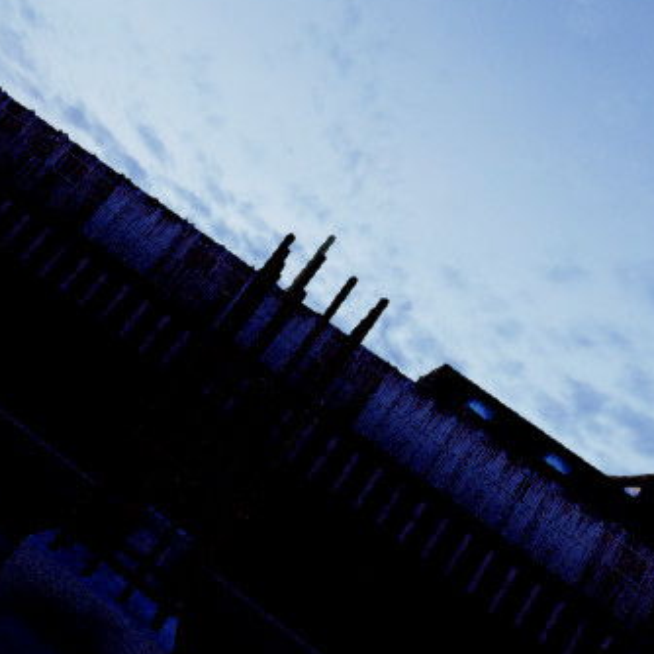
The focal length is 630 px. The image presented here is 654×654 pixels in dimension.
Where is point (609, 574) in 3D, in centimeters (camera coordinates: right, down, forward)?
(619, 555, 1495)

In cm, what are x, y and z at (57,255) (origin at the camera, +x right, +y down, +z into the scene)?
(-535, -143, 1182)

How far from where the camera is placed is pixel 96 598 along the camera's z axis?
1.92m

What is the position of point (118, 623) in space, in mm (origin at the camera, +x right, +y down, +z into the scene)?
(-673, 957, 1914)

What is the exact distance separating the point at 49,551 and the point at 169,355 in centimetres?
1002

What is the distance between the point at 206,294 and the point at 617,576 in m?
11.3

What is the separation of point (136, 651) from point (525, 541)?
46.9 ft

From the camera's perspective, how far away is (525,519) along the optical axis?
14898mm

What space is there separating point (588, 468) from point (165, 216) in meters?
15.1

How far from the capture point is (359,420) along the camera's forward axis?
48.3 feet

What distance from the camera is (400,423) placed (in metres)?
14.9

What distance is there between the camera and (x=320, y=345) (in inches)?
590

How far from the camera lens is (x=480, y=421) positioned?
15309 mm

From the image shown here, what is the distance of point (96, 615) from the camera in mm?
1906

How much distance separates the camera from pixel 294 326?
14986 mm

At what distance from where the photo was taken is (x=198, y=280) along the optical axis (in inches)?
584
